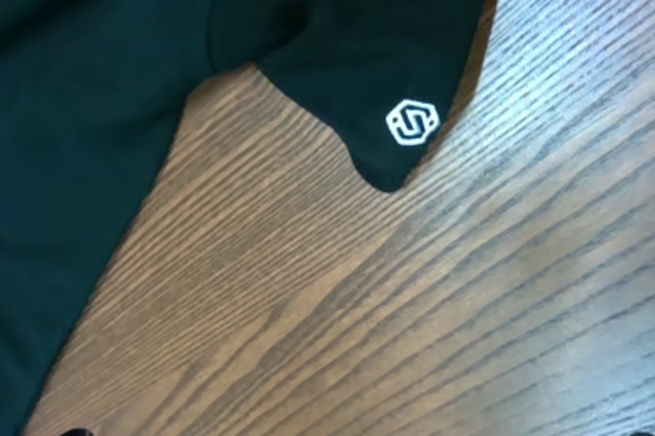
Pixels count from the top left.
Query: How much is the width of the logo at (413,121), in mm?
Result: It measures about 17 millimeters.
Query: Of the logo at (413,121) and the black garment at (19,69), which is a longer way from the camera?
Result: The black garment, I'd say.
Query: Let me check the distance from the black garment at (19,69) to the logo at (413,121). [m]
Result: They're about 0.237 meters apart.
